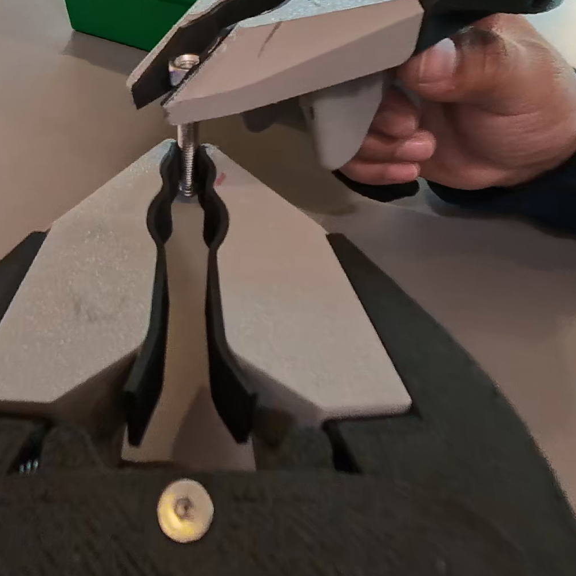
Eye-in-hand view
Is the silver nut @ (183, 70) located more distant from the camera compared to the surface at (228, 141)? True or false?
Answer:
False
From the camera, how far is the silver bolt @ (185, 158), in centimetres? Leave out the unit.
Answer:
12.1
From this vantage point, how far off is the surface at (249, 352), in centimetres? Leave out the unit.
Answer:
7.5
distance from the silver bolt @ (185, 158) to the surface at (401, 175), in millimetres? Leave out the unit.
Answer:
110
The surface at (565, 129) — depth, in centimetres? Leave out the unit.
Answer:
20.2
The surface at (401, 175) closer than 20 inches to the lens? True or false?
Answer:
True
